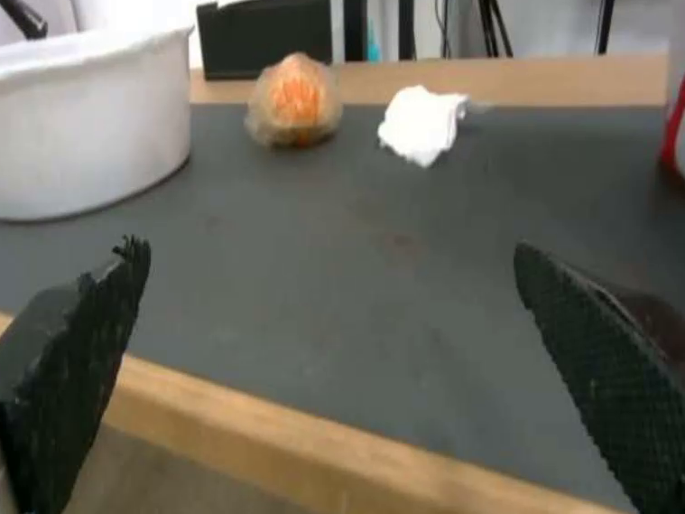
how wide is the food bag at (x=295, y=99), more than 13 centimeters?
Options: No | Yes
No

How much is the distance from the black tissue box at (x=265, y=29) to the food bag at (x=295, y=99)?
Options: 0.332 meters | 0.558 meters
0.332 meters

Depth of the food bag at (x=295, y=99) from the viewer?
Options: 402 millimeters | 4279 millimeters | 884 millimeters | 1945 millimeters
402 millimeters

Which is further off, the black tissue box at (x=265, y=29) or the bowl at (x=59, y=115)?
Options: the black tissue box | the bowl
the black tissue box

